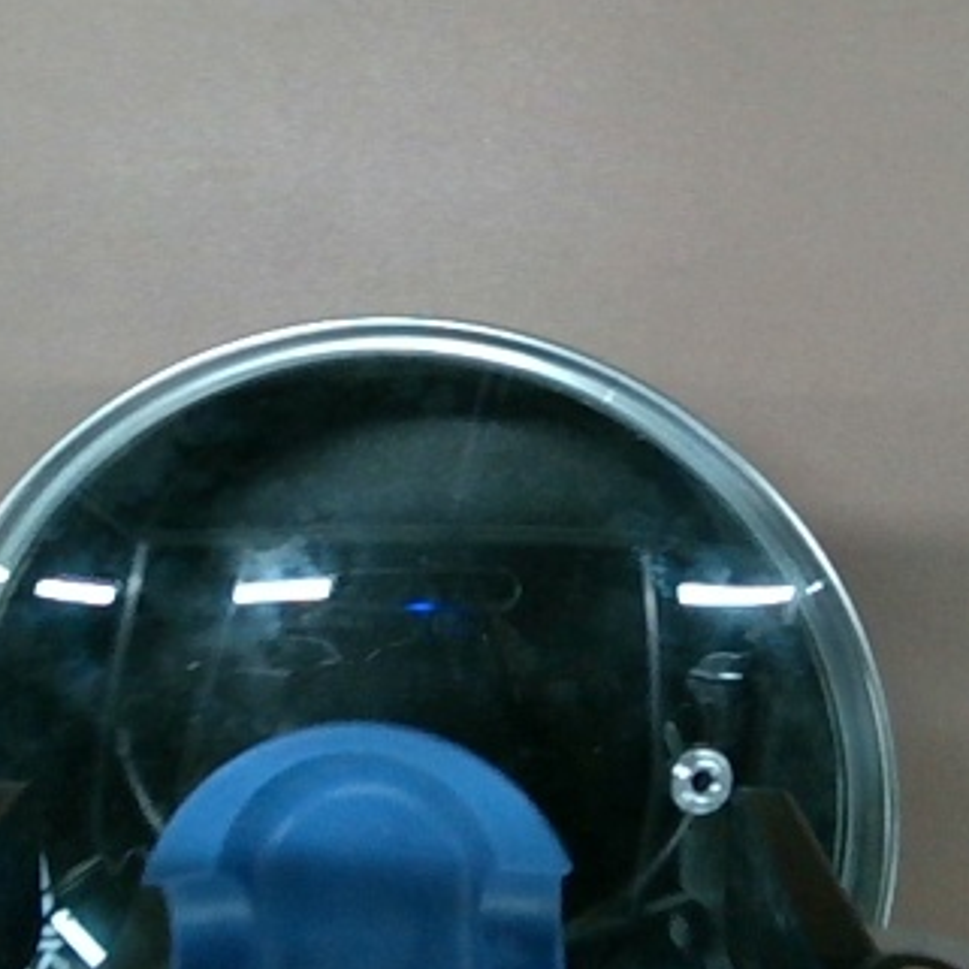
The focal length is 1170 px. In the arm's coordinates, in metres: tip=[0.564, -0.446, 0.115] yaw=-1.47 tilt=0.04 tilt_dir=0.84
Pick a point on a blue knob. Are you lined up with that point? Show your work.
Blue knob: pixel (354, 901)
Where the gripper would land: (388, 811)
Gap right in the picture: about -0.004 m
Gap up in the picture: about -0.011 m
Picture right, in the arm's axes = (cos(yaw), sin(yaw)) = (cos(-1.47), sin(-1.47)) = (0.101, -0.995)
Picture up, in the arm's axes = (-sin(yaw), cos(yaw)) = (0.995, 0.101)
Move = gap right * picture right + gap up * picture up = -0.004 * (0.101, -0.995) + (-0.011) * (0.995, 0.101) = (-0.011, 0.003) m
New position = tip + move = (0.564, -0.446) + (-0.011, 0.003) = (0.553, -0.443) m
Distance to move = sqrt((-0.011)^2 + 0.003^2) = 0.011 m
Lined up (within 0.02 m)? 0.011 < 0.02, so yes
